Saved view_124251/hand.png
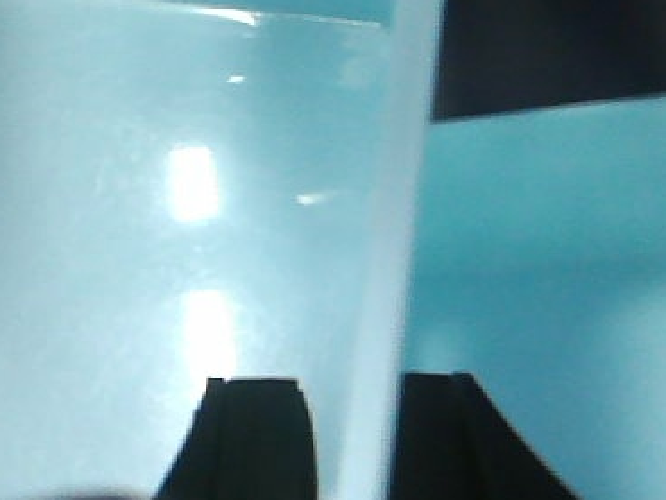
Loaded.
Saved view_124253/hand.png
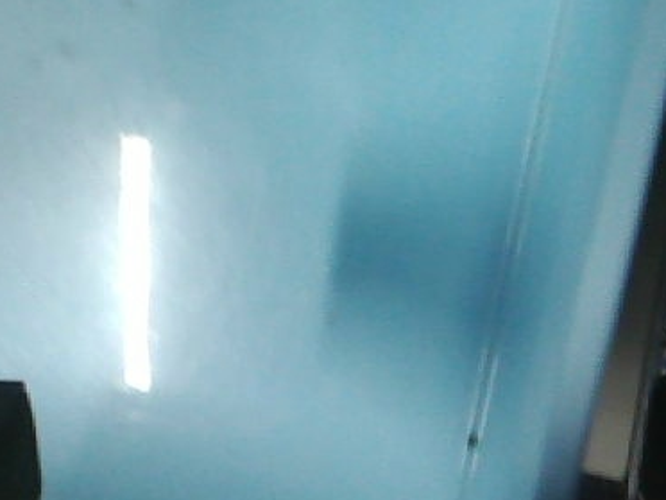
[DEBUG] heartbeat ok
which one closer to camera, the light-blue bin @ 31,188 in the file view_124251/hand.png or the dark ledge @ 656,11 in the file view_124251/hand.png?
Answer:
light-blue bin
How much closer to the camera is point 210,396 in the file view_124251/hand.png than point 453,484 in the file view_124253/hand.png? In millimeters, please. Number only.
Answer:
97
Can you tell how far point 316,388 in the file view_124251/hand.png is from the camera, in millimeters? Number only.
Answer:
181
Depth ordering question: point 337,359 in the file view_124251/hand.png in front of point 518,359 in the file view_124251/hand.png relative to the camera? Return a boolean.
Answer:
True
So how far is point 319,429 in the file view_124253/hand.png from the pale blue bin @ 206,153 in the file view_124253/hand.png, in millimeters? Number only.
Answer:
66
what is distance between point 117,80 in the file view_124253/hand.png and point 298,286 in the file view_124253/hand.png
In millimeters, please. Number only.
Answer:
62
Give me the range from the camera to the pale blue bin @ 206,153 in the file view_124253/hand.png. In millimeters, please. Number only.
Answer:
196
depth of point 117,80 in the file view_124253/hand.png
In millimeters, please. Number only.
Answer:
197
